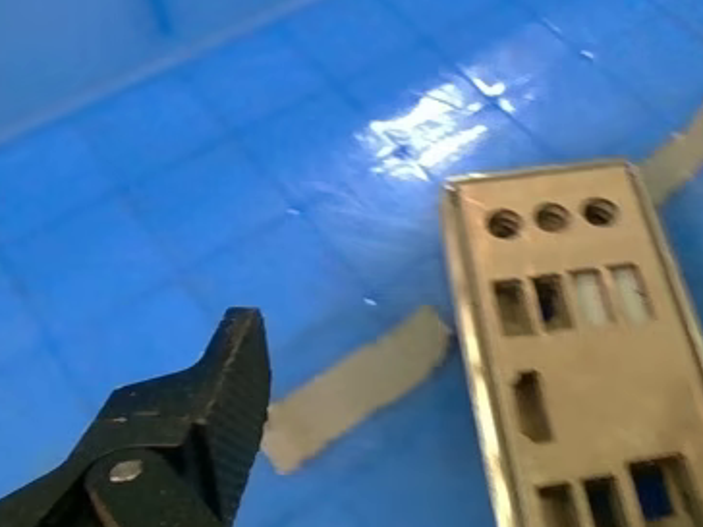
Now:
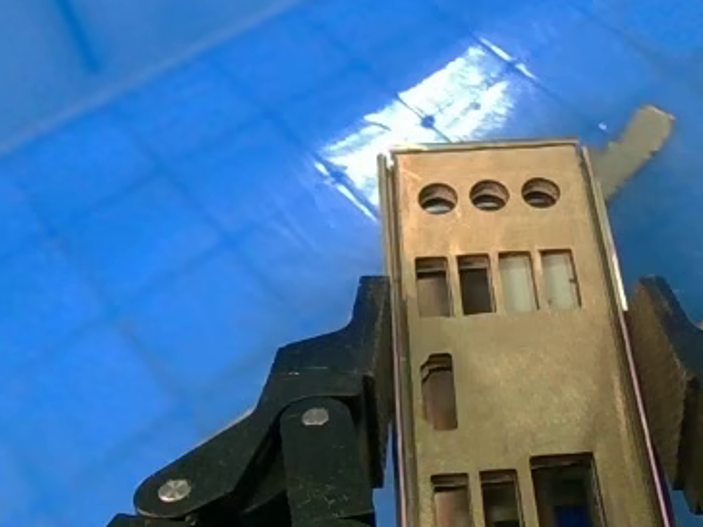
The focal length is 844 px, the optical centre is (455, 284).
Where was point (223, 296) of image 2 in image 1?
[290, 264]
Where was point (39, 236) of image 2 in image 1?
[107, 195]
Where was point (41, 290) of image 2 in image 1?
[109, 249]
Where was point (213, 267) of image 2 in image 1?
[280, 235]
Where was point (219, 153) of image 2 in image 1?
[286, 123]
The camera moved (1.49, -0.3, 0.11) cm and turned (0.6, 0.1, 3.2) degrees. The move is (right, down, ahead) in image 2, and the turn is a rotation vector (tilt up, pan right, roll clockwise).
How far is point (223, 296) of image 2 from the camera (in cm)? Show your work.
Same point in image 1: (290, 264)
Lens distortion: small
Corrected for the turn = (290, 264) rotated by (-0.6, -0.1, -3.2) degrees = (288, 282)
Disparity in x = 288 − 223 = 65 px
Pixels from centre = 288 − 455 = -167 px
Depth = (focal length × move right − pixels from centre × move ahead) ÷ disparity = (844 × 1.49 − (-167) × 0.11) ÷ 65 = (1257.56 − (-18.37)) ÷ 65 = 1275.93 ÷ 65 = 19.6 cm
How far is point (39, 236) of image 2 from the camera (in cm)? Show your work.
Same point in image 1: (107, 195)
Lens distortion: small
Corrected for the turn = (107, 195) rotated by (-0.6, -0.1, -3.2) degrees = (101, 223)
Disparity in x = 101 − 39 = 62 px
Pixels from centre = 101 − 455 = -354 px
Depth = (focal length × move right − pixels from centre × move ahead) ÷ disparity = (844 × 1.49 − (-354) × 0.11) ÷ 62 = (1257.56 − (-38.94)) ÷ 62 = 1296.5 ÷ 62 = 20.9 cm
